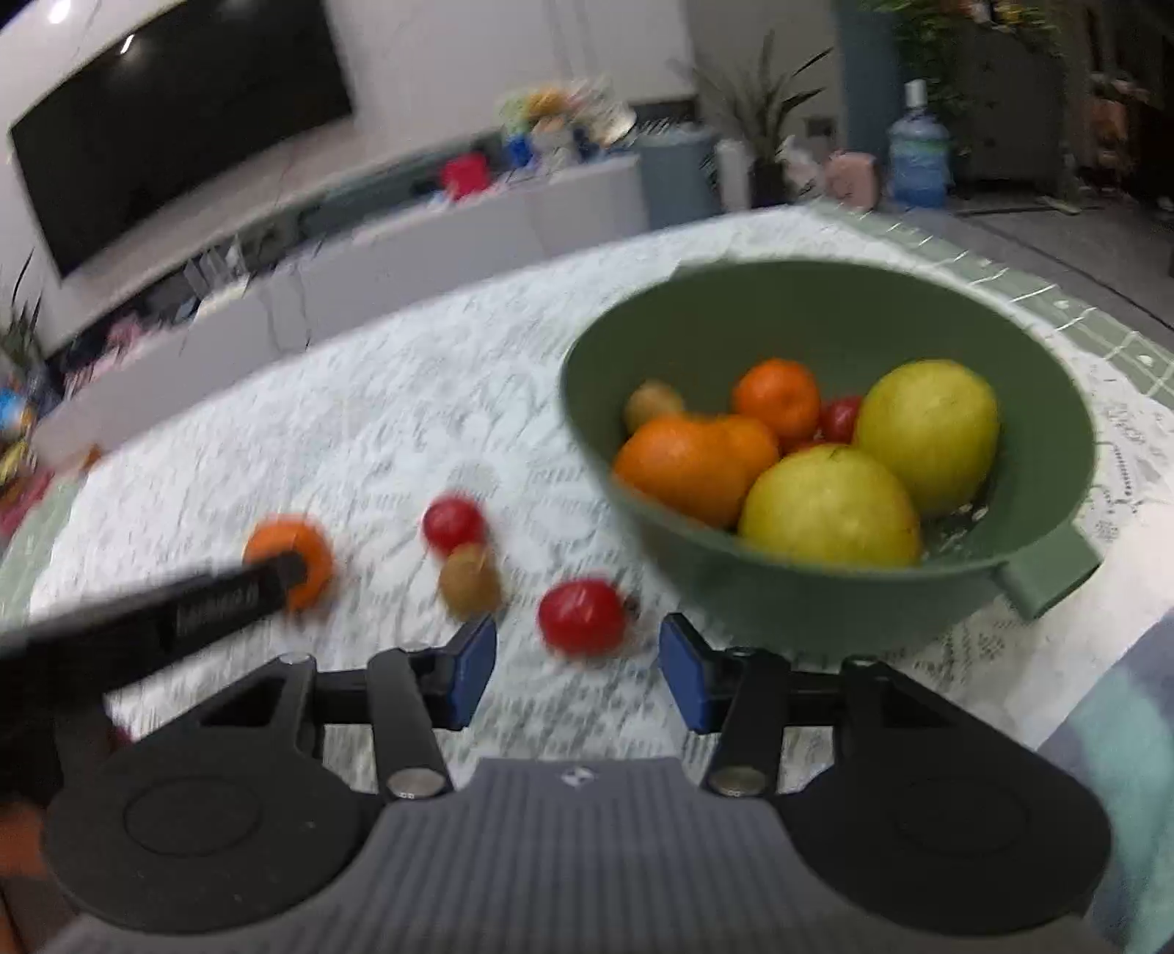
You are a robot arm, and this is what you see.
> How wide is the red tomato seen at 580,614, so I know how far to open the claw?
~3.1 centimeters
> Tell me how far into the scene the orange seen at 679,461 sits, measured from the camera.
~17.7 centimeters
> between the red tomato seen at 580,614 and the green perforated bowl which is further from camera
The green perforated bowl
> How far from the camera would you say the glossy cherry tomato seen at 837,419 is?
~23.6 centimeters
